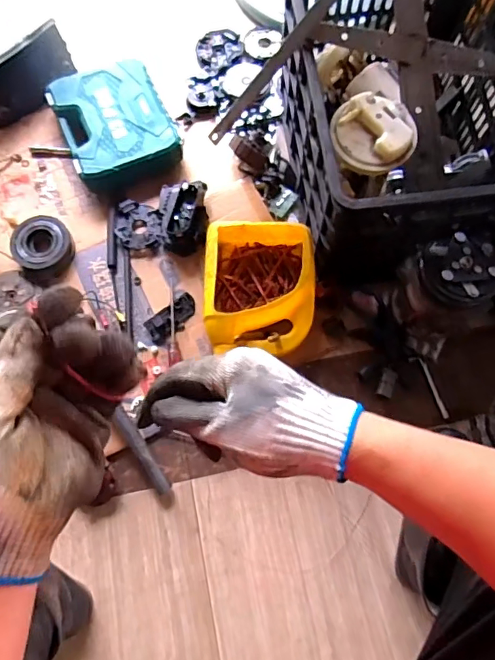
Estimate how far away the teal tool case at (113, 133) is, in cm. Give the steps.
Endpoints: (89, 71), (137, 182)
Real size ≈ 23.6 cm
Apparent size = √((137 - 89)² + (182 - 71)²) = 121 px
Focal length ≈ 490 px
Distance = focal length · real size / apparent size = 490 · 23.6 / 121 = 95.6 cm
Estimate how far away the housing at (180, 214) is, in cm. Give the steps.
Endpoints: (182, 182), (186, 256)
Real size ≈ 13.3 cm
Apparent size = √((186 - 182)² + (256 - 182)²) = 74 px
Distance = focal length · real size / apparent size = 490 · 13.3 / 74 = 88.1 cm
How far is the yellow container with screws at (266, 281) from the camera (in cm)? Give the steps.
Endpoints: (276, 222), (276, 357)
Real size ≈ 22.9 cm
Apparent size = 357 - 222 = 135 px
Distance = focal length · real size / apparent size = 490 · 22.9 / 135 = 83.1 cm
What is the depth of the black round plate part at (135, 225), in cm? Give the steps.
Endpoints: (130, 199), (130, 251)
Real size ≈ 9.6 cm
Apparent size = 251 - 199 = 52 px
Distance = focal length · real size / apparent size = 490 · 9.6 / 52 = 90.5 cm
